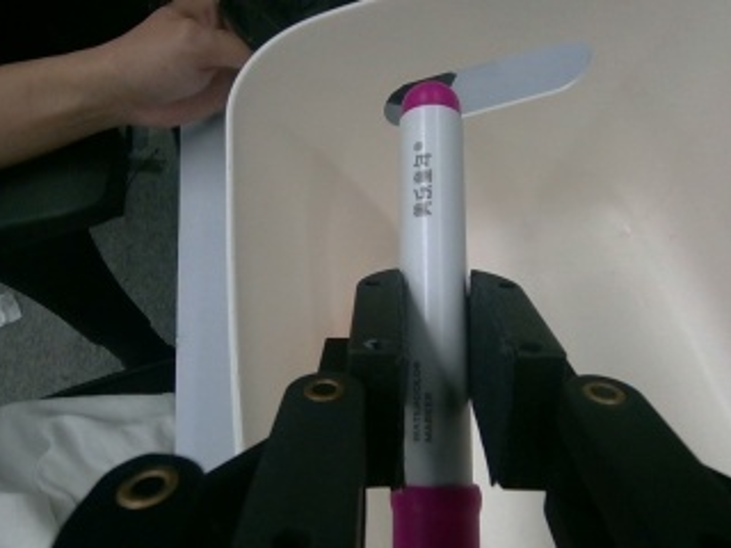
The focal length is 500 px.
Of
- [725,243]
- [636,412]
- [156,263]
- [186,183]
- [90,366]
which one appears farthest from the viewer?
[156,263]

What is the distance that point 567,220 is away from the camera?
10.20 inches

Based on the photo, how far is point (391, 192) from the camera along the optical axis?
249 millimetres

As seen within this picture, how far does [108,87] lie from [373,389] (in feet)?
0.975

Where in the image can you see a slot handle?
(519, 78)

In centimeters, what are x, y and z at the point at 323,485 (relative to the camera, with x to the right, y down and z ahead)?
(-0.4, 2.3, 5.3)

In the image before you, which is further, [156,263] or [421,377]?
[156,263]

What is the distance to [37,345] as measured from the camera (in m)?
1.124

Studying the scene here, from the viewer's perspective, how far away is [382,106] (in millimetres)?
199

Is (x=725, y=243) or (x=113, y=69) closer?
(x=725, y=243)

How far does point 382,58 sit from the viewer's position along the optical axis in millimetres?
180

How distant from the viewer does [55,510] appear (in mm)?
318

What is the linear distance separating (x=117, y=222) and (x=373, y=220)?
1.179 metres

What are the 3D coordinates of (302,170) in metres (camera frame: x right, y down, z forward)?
(-0.025, -0.041, 0.198)

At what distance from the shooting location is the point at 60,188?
320 millimetres

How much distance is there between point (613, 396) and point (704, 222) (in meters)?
0.197

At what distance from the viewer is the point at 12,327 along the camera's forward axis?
1.158 metres

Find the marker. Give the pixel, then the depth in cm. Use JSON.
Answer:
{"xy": [435, 275], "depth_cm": 9.9}

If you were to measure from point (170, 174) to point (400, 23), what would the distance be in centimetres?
125.4
